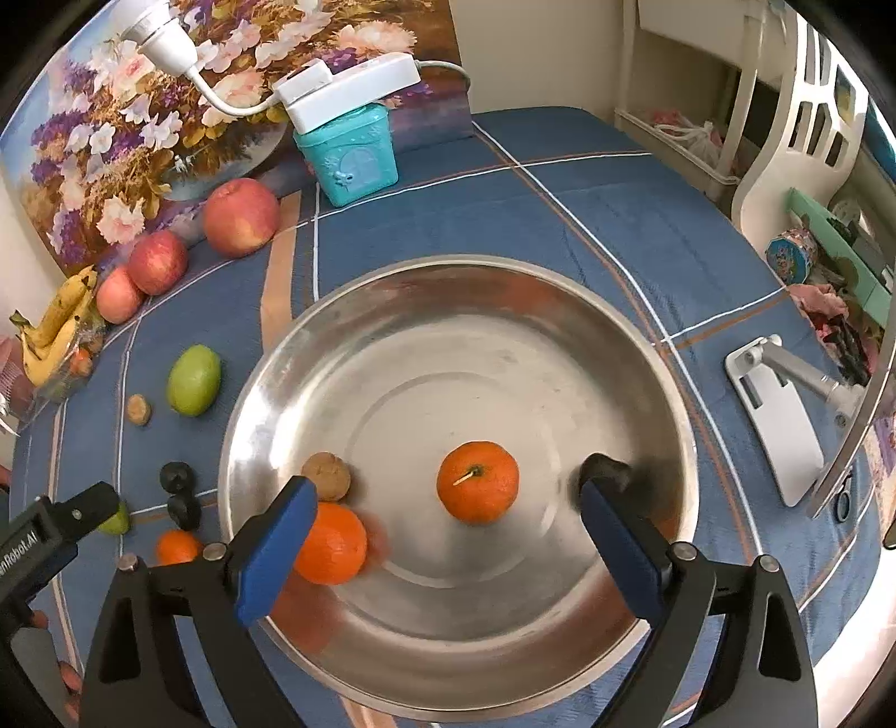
### If the teal box at pixel (350, 153) and the orange at pixel (477, 484) were each packed in a box cut exactly to size, which box would the teal box at pixel (350, 153) go into, the bigger box or the smaller box?
The bigger box

### If a sorter got both items wrong, which would it have put in the 'small' bin: the teal box at pixel (350, 153) or the orange at pixel (477, 484)?
The teal box

